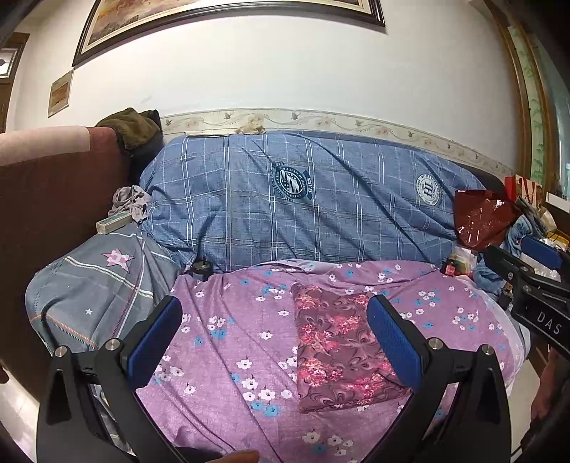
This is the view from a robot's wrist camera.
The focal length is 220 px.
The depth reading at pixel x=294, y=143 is 694 mm.
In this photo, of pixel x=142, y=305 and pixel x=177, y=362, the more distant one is pixel x=142, y=305.
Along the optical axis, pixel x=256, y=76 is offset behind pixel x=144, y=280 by 307 mm.
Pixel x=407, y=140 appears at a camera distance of 870 mm.
